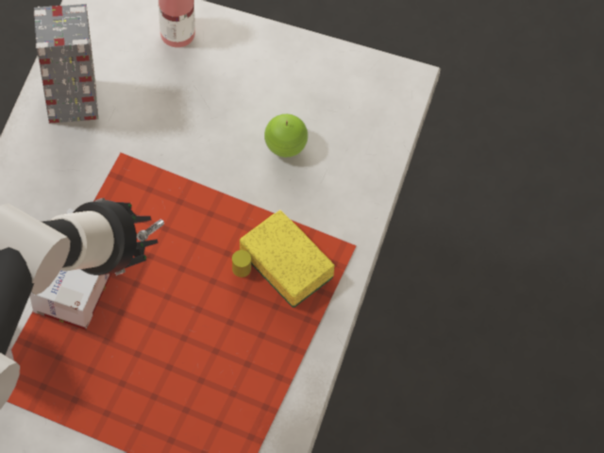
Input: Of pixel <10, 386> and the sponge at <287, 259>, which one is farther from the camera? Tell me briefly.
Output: The sponge at <287, 259> is the more distant one.
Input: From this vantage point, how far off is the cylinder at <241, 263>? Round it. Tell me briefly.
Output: Around 9 ft.
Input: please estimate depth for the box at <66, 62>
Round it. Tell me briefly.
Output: About 9 ft from the camera.
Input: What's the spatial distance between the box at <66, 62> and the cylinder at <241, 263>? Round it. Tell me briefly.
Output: 1 ft or so.
